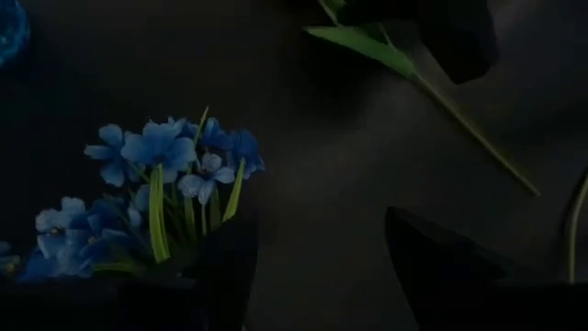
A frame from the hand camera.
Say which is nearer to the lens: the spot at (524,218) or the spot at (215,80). The spot at (215,80).
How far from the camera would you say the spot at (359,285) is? Approximately 237 millimeters.
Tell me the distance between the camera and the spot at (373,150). Roughly 254 millimeters.
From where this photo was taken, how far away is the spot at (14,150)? About 186 millimeters from the camera.
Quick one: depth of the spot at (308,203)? Somewhere near 234 millimeters.
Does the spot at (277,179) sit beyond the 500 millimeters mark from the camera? nope
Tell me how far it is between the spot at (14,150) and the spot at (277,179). 171 millimeters or so.
